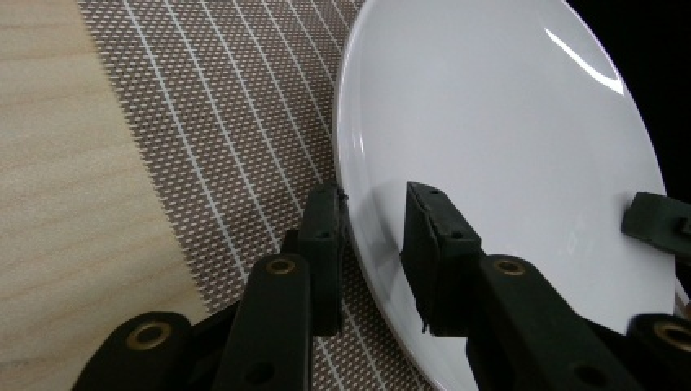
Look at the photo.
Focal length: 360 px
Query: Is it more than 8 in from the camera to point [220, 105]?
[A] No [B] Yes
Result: [A] No
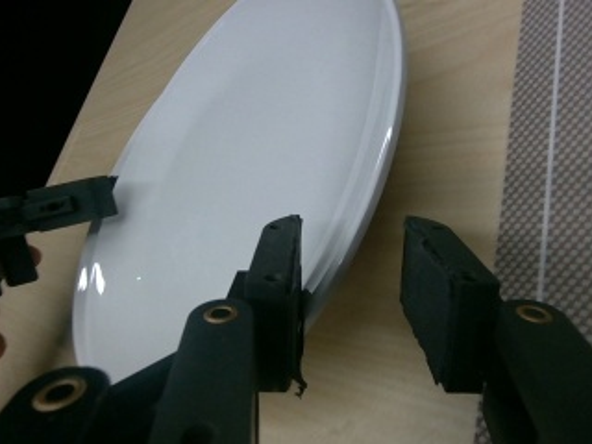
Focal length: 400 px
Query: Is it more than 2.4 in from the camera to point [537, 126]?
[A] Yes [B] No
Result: [A] Yes
